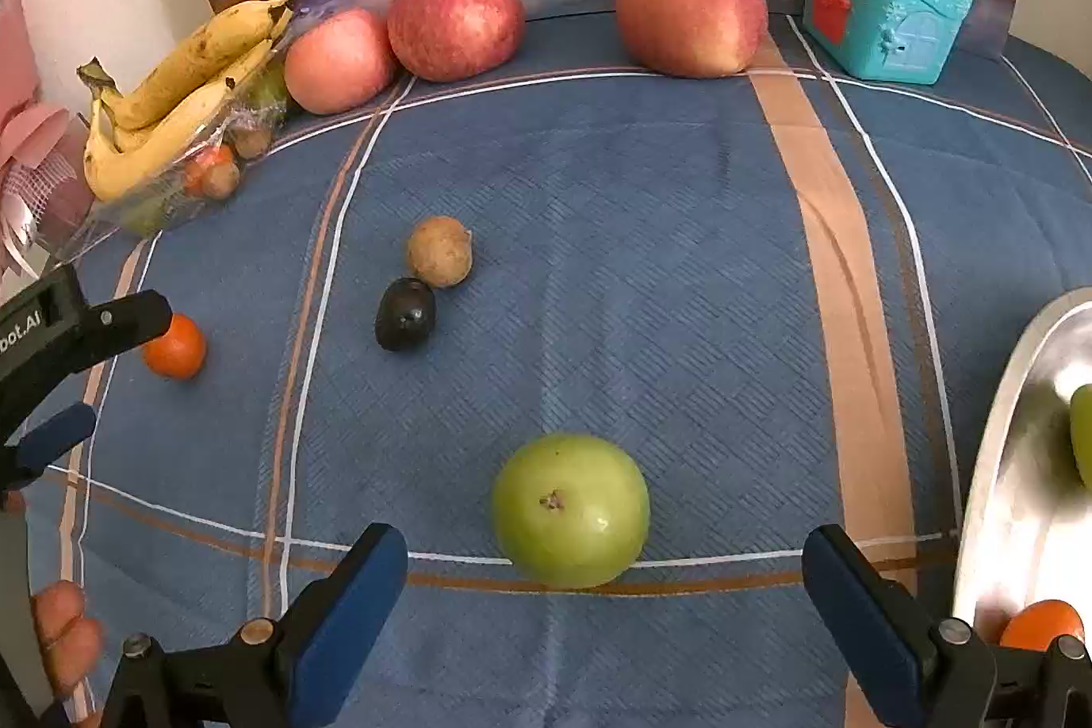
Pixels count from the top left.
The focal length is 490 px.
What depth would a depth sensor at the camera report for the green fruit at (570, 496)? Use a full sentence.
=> The depth of the green fruit at (570, 496) is 98 mm.
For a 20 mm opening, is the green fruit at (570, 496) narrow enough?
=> nope
